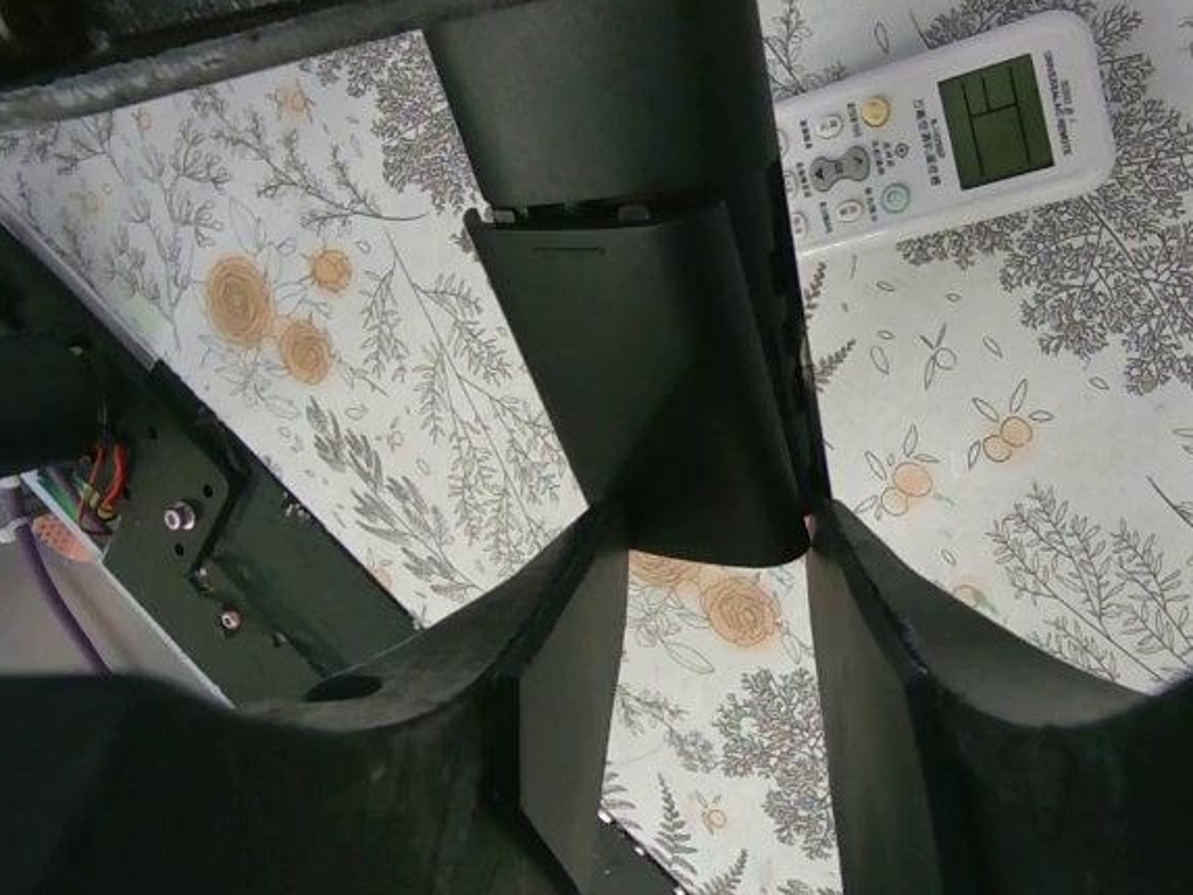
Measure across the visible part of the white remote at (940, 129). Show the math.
Physical size ≈ 4.9 cm
Edge pixels: (922, 55), (965, 224)
Size in the image = √((965 - 922)² + (224 - 55)²) = 174 px
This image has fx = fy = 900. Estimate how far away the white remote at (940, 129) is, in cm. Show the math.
Depth = focal length · physical size / size in the image = 900 · 4.9 / 174 = 25.3 cm
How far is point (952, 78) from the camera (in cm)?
24.9
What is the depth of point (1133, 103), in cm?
25.2
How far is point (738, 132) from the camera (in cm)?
10.9
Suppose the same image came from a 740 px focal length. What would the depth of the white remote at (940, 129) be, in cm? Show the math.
Depth = focal length · physical size / size in the image = 740 · 4.9 / 174 = 20.8 cm
